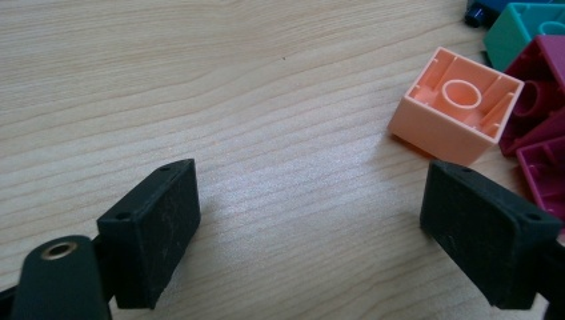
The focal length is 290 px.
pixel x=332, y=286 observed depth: 9 centimeters
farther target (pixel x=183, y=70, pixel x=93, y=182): Pixel x=183, y=70
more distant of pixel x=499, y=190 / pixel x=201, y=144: Pixel x=201, y=144
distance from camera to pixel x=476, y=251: 7 centimeters
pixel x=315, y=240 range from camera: 10 centimeters
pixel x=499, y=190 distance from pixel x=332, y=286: 5 centimeters
